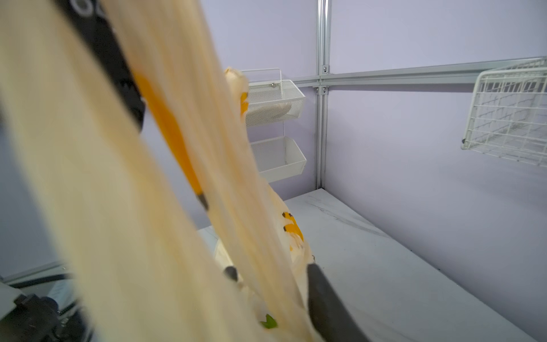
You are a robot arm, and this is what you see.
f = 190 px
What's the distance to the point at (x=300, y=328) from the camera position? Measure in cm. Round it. 7 centimetres
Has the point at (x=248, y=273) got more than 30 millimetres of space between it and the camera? yes
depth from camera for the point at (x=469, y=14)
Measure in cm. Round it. 32 centimetres
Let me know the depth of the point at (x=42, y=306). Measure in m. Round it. 0.30 metres
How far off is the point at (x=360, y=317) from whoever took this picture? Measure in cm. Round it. 36 centimetres
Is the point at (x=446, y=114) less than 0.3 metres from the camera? no
